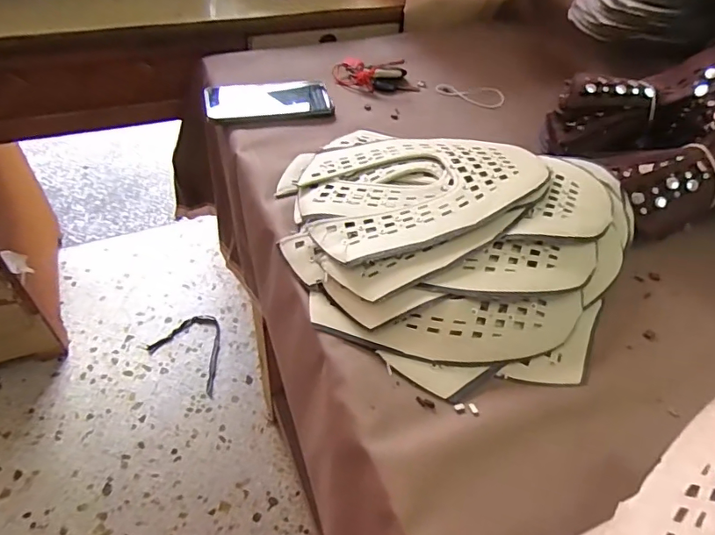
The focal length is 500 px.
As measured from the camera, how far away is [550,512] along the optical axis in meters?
0.353

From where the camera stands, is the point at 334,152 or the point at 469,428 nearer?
the point at 469,428

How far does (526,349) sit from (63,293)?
1.183 meters

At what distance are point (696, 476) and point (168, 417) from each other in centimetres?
101.5

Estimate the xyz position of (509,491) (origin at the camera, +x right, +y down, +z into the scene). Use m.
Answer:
(0.112, 0.164, 0.364)

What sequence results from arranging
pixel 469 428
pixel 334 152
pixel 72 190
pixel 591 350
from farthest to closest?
pixel 72 190, pixel 334 152, pixel 591 350, pixel 469 428

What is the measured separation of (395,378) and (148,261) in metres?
1.110

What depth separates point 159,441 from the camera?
1040 millimetres

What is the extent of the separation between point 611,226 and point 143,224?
1253 mm

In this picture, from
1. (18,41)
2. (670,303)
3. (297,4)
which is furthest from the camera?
(297,4)

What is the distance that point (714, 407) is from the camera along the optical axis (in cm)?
32.3

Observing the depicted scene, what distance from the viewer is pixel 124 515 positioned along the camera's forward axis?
37.49 inches

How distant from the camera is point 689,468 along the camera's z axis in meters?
0.303

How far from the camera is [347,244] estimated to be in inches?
18.38

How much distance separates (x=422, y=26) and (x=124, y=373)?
957 millimetres

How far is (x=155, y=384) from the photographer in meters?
1.125

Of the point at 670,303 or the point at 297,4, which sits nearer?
the point at 670,303

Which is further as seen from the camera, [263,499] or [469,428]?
[263,499]

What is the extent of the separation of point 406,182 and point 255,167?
0.585 feet

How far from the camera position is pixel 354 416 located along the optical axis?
0.399m

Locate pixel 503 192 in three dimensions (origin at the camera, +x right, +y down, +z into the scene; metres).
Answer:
(0.143, -0.073, 0.486)

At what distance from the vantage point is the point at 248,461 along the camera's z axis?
1.040m

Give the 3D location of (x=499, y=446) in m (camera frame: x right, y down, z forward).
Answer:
(0.110, 0.139, 0.385)
